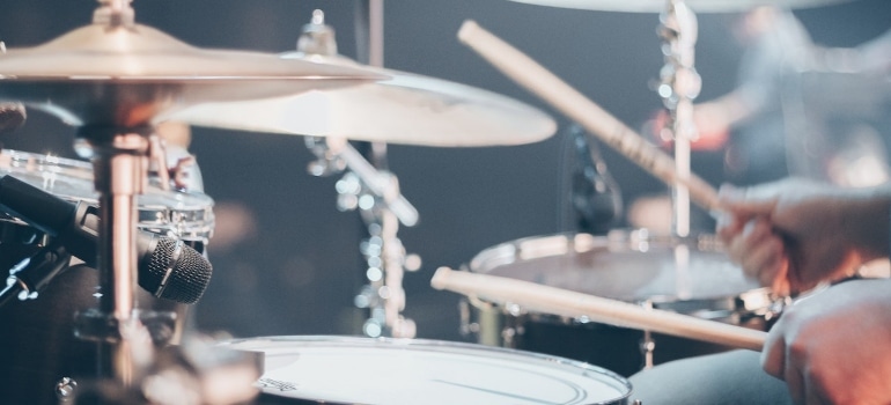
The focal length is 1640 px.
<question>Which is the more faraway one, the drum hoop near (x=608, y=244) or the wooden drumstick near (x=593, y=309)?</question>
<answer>That's the drum hoop.</answer>
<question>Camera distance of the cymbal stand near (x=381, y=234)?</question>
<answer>That's 6.6 ft.</answer>
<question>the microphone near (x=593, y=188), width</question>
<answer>That'd be about 0.2 ft.</answer>
